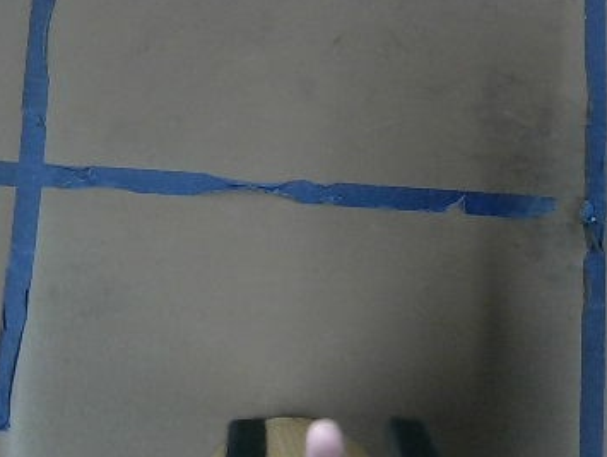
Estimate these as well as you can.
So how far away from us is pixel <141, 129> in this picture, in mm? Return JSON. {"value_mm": 323}
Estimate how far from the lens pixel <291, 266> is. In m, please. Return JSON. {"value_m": 0.326}
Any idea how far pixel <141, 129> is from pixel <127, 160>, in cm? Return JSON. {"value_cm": 1.4}
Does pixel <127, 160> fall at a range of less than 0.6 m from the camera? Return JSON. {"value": true}
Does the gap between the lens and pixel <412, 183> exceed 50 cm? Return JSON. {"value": false}
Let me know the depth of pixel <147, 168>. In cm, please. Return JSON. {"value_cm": 32.2}
